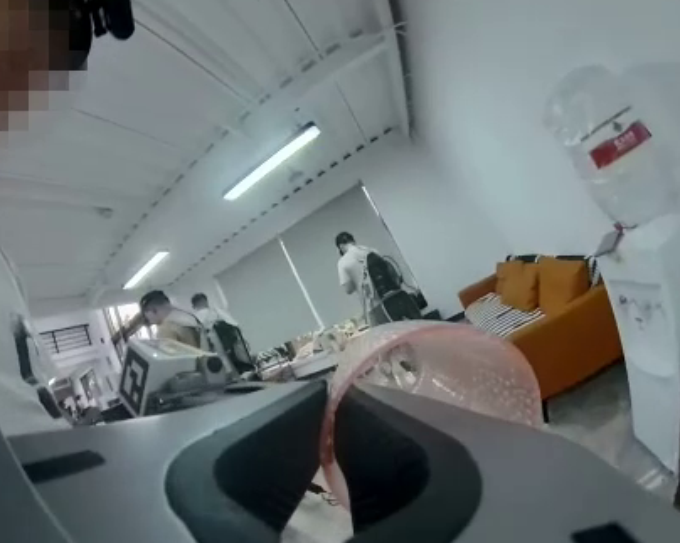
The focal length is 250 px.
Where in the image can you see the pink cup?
[448,377]

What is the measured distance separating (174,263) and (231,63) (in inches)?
136.95

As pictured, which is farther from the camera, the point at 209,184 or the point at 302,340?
the point at 302,340

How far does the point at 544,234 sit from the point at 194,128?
9.272 feet

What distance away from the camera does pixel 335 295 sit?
390.3cm

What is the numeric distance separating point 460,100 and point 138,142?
2.533m

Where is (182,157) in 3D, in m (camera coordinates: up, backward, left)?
(1.043, -1.978, 1.453)

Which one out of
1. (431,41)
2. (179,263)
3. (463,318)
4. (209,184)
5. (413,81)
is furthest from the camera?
(179,263)

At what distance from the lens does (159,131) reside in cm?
157.5

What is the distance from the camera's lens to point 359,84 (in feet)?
7.216

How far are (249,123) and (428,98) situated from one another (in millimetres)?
1719

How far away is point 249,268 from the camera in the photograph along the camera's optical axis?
4277 mm

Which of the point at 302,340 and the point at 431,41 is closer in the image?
the point at 431,41

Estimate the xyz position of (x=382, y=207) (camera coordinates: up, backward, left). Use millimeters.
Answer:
(896, -3482, -608)

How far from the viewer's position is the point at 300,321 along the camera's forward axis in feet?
13.397

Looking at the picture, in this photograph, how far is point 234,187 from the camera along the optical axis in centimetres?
225.7

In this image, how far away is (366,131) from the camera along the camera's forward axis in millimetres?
3134

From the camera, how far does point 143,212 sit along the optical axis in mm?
2355
